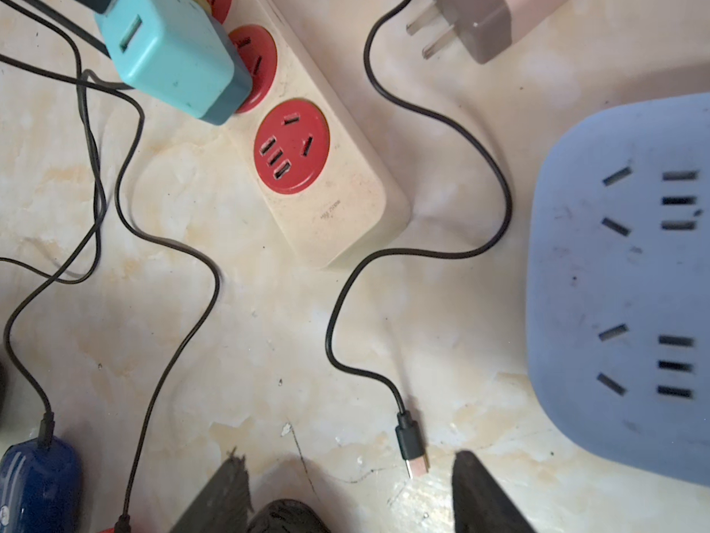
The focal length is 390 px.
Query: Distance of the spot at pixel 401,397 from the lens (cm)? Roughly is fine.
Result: 16
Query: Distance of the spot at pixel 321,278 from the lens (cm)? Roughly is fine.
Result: 19
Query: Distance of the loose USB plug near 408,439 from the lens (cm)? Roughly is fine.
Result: 16
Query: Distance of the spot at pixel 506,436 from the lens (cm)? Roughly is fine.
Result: 15
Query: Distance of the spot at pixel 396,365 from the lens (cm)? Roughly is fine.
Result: 17
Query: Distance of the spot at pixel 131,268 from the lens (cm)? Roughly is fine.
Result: 24
